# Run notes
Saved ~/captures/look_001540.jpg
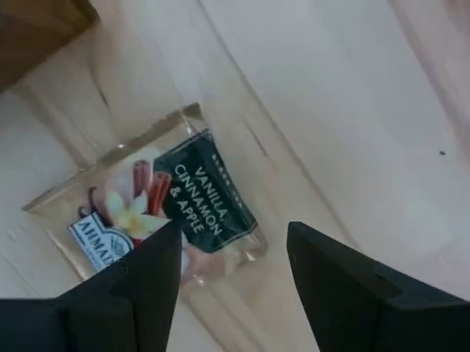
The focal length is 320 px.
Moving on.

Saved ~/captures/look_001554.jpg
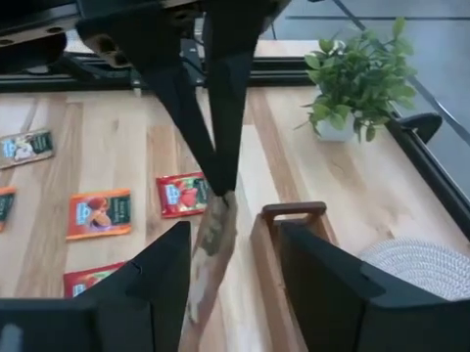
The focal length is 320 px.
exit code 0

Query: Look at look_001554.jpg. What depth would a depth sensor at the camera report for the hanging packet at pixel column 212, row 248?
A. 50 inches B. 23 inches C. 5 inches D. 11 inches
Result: C
